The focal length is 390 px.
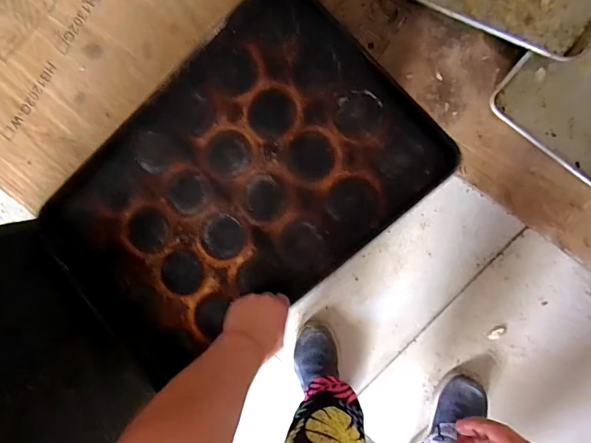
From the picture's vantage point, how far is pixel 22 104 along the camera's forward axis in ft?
3.08

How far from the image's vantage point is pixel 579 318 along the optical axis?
891 millimetres

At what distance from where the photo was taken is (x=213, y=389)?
0.38 meters

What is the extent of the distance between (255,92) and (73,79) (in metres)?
0.61

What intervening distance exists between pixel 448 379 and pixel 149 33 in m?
1.06

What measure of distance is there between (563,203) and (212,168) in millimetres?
723

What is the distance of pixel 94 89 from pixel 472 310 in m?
1.04

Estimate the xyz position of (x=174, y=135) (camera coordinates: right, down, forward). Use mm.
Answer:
(-203, -143, 623)

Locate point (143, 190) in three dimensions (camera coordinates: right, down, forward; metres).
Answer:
(-0.259, -0.053, 0.639)

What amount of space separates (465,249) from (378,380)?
35.9 centimetres

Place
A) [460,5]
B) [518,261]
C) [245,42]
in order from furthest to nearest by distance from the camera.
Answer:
[518,261] > [460,5] > [245,42]

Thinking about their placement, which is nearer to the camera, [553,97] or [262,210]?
[262,210]

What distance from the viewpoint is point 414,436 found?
95.2 cm

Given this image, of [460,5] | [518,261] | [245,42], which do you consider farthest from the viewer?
[518,261]

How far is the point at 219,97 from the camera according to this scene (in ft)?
2.00

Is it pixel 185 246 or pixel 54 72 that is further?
pixel 54 72

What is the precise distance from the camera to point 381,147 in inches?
23.19

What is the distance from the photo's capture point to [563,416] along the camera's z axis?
0.92 m

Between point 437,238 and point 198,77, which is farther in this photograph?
point 437,238

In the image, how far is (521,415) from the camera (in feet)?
3.01

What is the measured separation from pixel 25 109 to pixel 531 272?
1.26 meters

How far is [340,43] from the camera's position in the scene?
22.93 inches

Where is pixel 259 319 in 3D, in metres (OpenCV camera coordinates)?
(-0.051, 0.128, 0.522)
